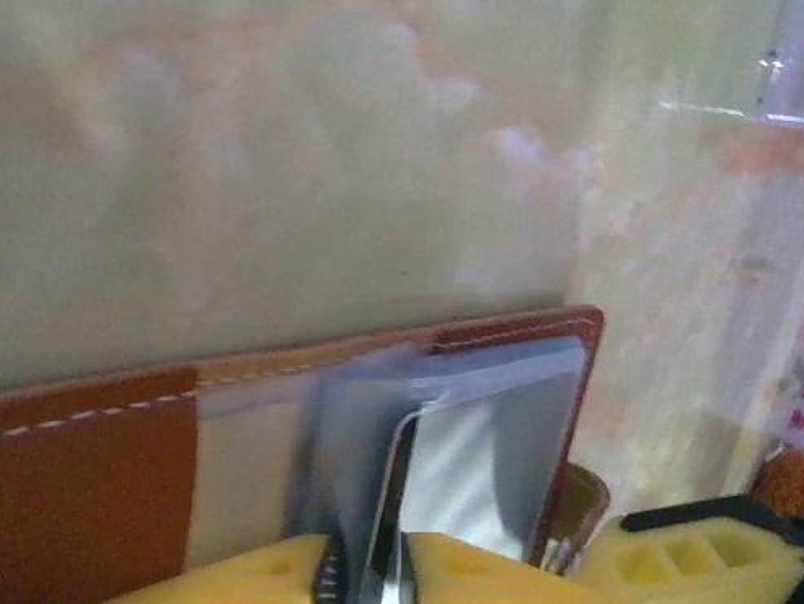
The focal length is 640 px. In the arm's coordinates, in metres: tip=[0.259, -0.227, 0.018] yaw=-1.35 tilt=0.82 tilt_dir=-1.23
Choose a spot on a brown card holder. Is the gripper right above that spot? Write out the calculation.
Brown card holder: at (5, 511)
Spot straight below the gripper: (350, 512)
Error right in the picture ≈ -0.044 m
Error up in the picture ≈ 0.025 m
Picture right, in the arm's axes = (cos(yaw), sin(yaw)) = (cos(-1.35), sin(-1.35)) = (0.219, -0.976)
Picture up, in the arm's axes = (-sin(yaw), cos(yaw)) = (0.976, 0.219)
Move = error right × picture right + error up × picture up = -0.044 × (0.219, -0.976) + 0.025 × (0.976, 0.219) = (0.015, 0.048) m
New position = tip + move = (0.259, -0.227) + (0.015, 0.048) = (0.274, -0.179) m
Length of the move = √(0.015² + 0.048²) = 0.050 m
Lined up (within 0.02 m)? 0.050 ≥ 0.02, so no
